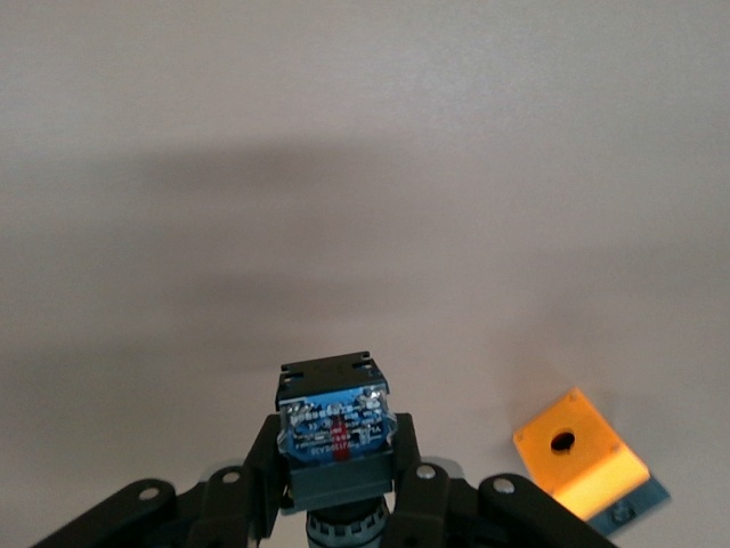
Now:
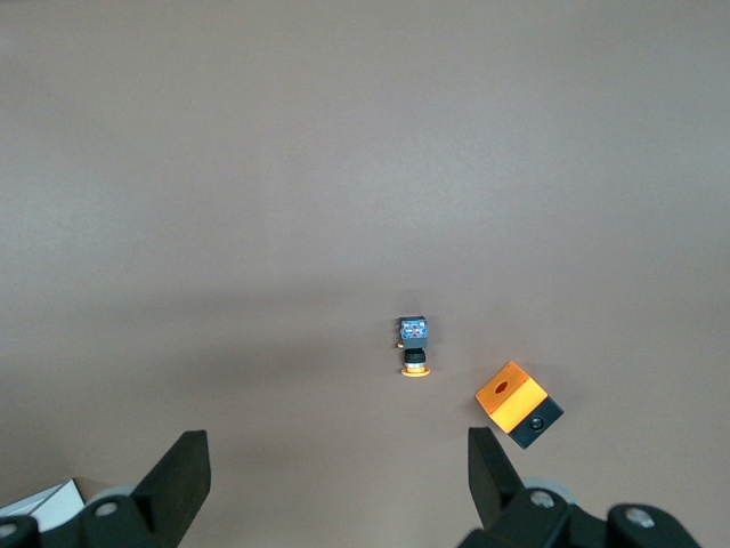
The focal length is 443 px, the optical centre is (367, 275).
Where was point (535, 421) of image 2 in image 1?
[621, 511]
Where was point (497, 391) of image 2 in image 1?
[556, 447]
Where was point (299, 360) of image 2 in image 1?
[225, 386]
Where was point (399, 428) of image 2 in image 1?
hidden
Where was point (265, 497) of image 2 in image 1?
out of view
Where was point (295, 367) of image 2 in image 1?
[220, 396]
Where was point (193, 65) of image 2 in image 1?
out of view
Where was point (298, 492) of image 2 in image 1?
out of view
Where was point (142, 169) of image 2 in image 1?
out of view
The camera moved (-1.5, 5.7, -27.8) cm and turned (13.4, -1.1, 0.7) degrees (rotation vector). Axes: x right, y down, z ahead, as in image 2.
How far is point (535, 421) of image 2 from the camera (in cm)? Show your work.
In image 1: (621, 511)
Lens distortion: small
Corrected for the turn = (621, 511) rotated by (-13.4, 1.1, -0.7) degrees = (683, 667)
Disparity in y = 667 - 421 = 246 px
Pixels from centre = 667 - 275 = 392 px
Depth = (focal length * move down - pixels from centre * move ahead) / disparity = (443 * 5.7 - 392 * (-27.8)) / 246 = (2525.1 - (-10897.6)) / 246 = 13422.7 / 246 = 54.6 cm
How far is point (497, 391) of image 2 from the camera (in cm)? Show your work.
In image 1: (556, 447)
Lens distortion: small
Corrected for the turn = (556, 447) rotated by (-13.4, 1.1, -0.7) degrees = (595, 580)
Disparity in y = 580 - 391 = 189 px
Pixels from centre = 580 - 275 = 305 px
Depth = (focal length * move down - pixels from centre * move ahead) / disparity = (443 * 5.7 - 305 * (-27.8)) / 189 = (2525.1 - (-8479)) / 189 = 11004.1 / 189 = 58.2 cm
